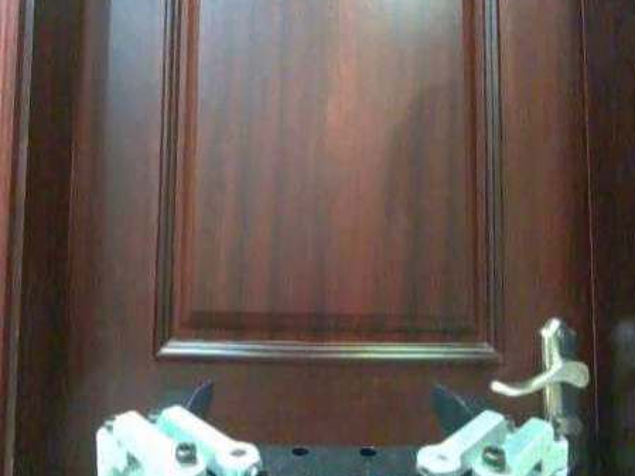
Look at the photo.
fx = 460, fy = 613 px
Quick check: how far is the surface at x=375, y=356 from the surface at x=65, y=250? (Unit: centimeters) Round it. Leave out the unit. 40
What distance separates the surface at x=188, y=3 from the camera? (Unit: centimeters) Round it. Leave out the unit. 62
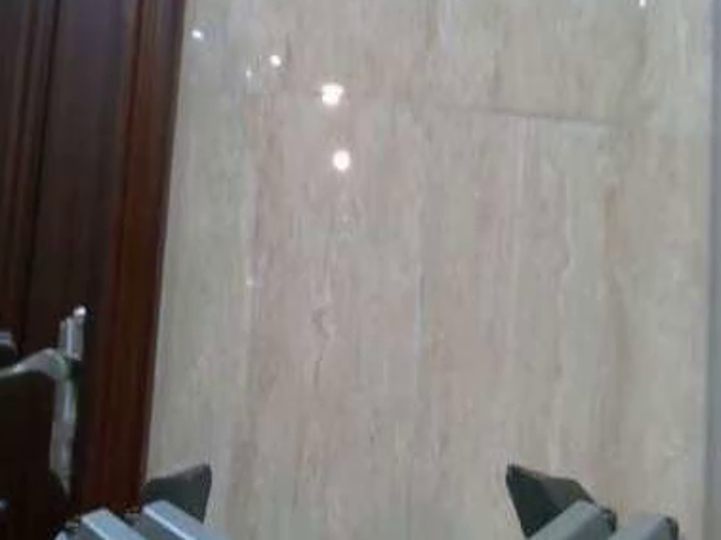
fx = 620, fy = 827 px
Quick check: how far is the surface at x=73, y=113 from the surface at x=548, y=199? (Unit: centimeters) Round it. Leave out the unit. 52
What distance separates the surface at x=73, y=113 from the camera? (Unit: centimeters) Round it. Leave out the unit. 69
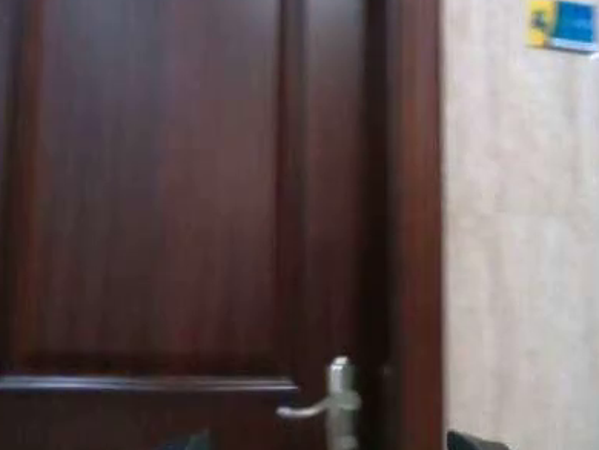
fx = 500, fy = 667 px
Quick check: how far is the surface at x=367, y=54 from the surface at x=111, y=125? (Unit: centimeters) Round it. Leave out the unit. 42
What distance separates the surface at x=367, y=54 from the camera? (Unit: centimeters) Round it. Leave out the unit. 85
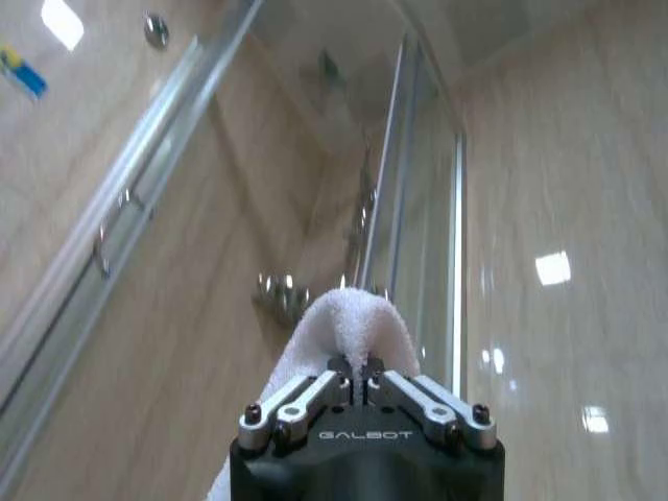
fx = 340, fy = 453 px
Quick check: how far is the surface at x=601, y=115 from the surface at x=160, y=282? (Unit: centimeters) Round it. Leave out the unit. 162
What distance separates the surface at x=73, y=339 from the camera? (Unit: centimeters) Round it. Leave out the unit. 65
